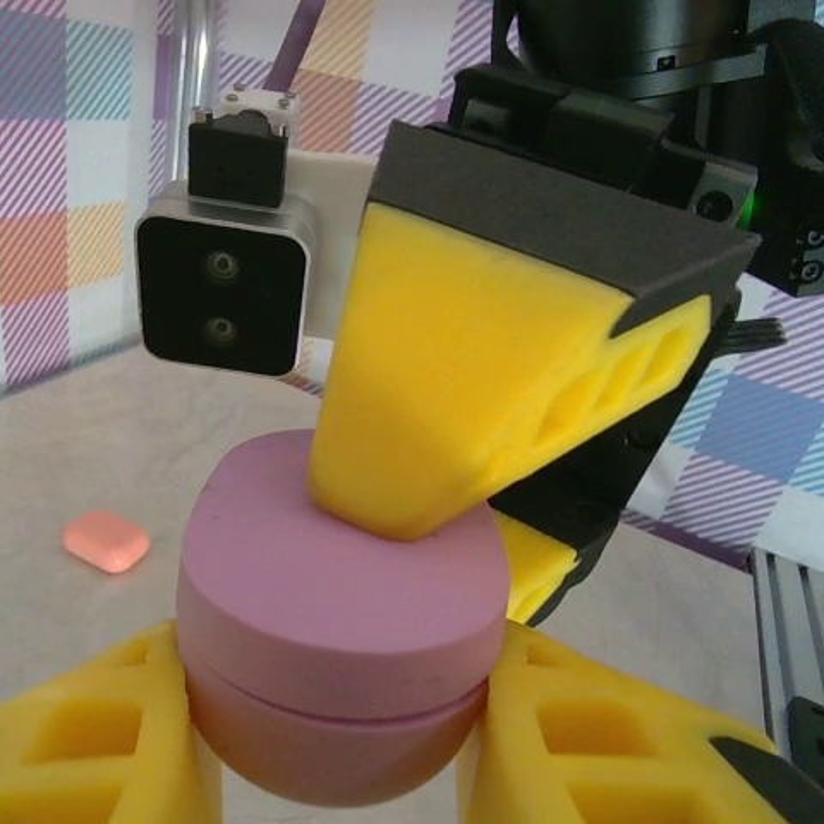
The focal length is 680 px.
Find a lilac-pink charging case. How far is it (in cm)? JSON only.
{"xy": [340, 648], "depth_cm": 6.2}
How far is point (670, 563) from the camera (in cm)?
62.8
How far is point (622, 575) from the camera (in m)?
0.60
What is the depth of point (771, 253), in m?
0.19
